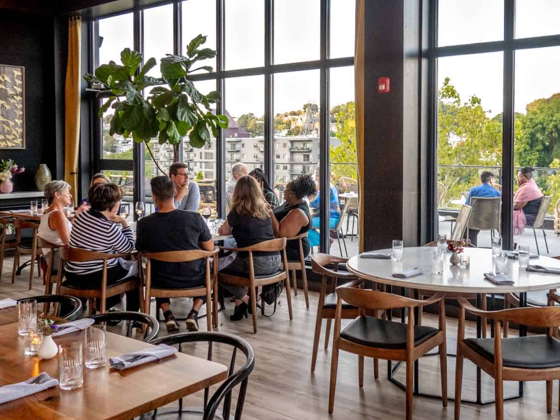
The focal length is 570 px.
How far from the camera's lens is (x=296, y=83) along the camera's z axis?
6506 mm

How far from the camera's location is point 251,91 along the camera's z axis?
6939 millimetres

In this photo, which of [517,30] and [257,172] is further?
[257,172]

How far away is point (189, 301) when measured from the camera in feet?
19.9

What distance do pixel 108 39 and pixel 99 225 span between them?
5.16 meters

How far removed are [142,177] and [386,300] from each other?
607 centimetres

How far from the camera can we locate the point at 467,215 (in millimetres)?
5228

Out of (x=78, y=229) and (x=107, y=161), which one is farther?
(x=107, y=161)

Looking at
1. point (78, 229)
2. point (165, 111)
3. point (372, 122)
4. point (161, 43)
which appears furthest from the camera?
point (161, 43)

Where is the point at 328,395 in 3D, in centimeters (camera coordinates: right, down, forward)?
(30, 114, 358)

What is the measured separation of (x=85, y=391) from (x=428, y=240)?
4.10 meters

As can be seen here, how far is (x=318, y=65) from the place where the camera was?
621 cm

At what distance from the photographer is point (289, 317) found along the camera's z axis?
5272mm

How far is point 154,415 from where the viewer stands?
96.1 inches

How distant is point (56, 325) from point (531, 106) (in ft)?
13.3

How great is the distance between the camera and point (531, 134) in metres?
4.79

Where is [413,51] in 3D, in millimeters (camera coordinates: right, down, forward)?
(1243, -1479, 5171)

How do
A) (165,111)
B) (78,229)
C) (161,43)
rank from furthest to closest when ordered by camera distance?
(161,43) > (165,111) > (78,229)

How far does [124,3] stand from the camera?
7955 mm

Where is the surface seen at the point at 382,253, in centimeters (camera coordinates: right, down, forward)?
(75, 31, 414)

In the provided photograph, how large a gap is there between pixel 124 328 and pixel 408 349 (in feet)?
9.83

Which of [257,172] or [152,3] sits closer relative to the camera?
[257,172]

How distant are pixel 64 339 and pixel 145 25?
21.4ft
